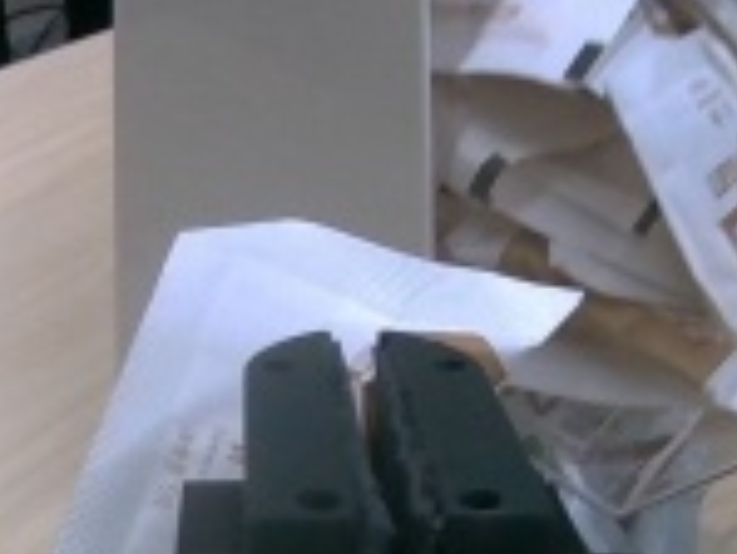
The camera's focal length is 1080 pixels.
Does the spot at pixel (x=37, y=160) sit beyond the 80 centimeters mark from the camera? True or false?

false

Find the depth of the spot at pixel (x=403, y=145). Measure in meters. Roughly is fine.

about 0.19 meters

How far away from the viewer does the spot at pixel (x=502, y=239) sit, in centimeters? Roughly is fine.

about 20 centimeters

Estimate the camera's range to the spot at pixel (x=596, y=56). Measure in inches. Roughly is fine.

about 7 inches

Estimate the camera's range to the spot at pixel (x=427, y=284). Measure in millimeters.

about 141 millimeters

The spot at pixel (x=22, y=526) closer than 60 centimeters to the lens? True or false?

true

